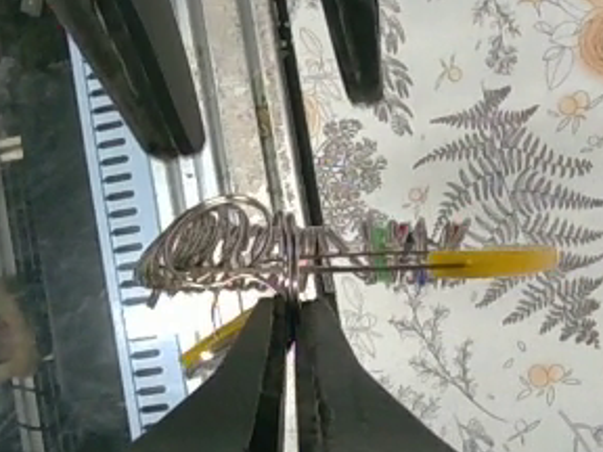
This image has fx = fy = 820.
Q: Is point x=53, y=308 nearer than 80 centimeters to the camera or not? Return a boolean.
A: true
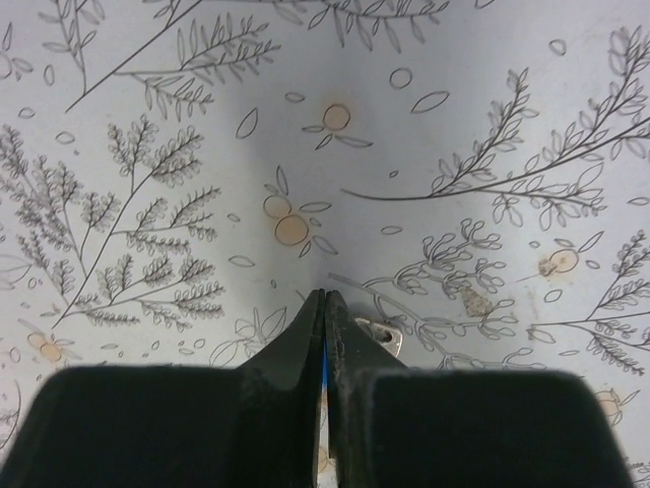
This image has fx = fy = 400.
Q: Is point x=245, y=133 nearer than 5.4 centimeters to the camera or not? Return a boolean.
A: false
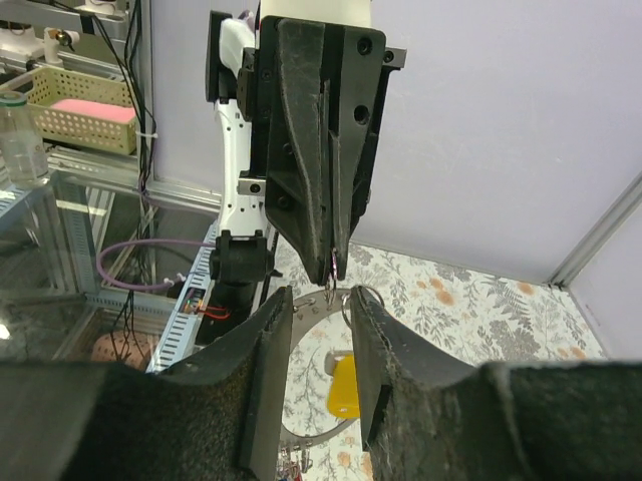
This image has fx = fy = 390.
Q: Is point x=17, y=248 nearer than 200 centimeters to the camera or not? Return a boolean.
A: true
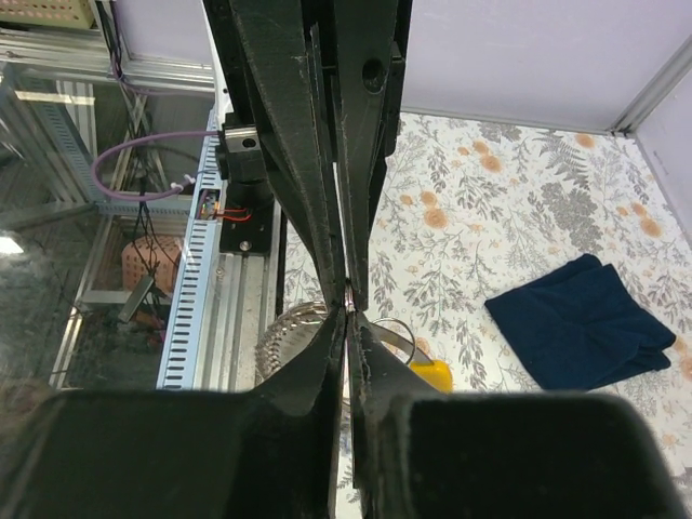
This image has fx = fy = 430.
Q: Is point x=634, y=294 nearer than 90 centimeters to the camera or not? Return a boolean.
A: true
